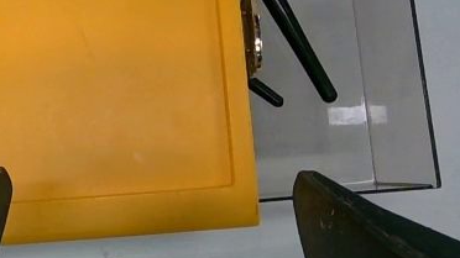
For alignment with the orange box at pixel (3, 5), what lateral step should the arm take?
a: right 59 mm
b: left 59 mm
b
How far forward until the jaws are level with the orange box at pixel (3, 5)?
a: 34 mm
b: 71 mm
b
